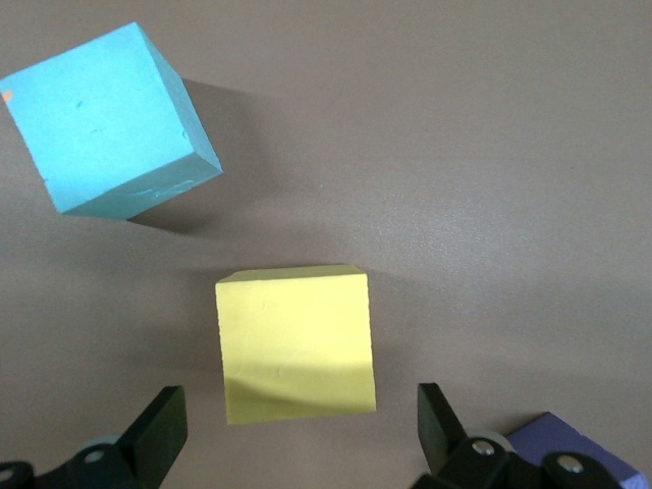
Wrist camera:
To help someone find the cube seen at <103, 112>, should I tell them to look right of the yellow block seen at <295, 335> in the image?
No.

Pulling a string tight with the yellow block seen at <295, 335> as the anchor and the purple block seen at <546, 435> as the far end, which way does it stretch in the image, left or right?
Right.

If you swept your gaze across the photo from one side edge to the other, which edge, left or right, should you start from to reach the cube seen at <103, 112> as late as possible?
Right.

Reading the camera's view from left to right, is the gripper reached after the purple block seen at <546, 435>?
No.

